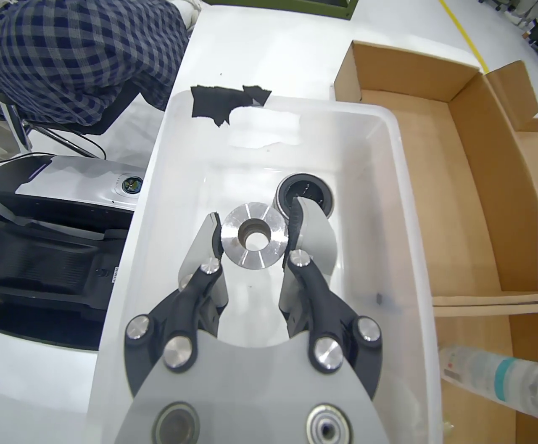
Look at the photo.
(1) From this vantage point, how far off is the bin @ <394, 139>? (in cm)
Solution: 16.4 centimetres
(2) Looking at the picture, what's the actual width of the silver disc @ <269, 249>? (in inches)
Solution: 1.4 inches
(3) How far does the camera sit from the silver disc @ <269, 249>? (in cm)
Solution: 10.9 centimetres
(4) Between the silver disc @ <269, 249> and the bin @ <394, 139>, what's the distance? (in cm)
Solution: 14.7 centimetres
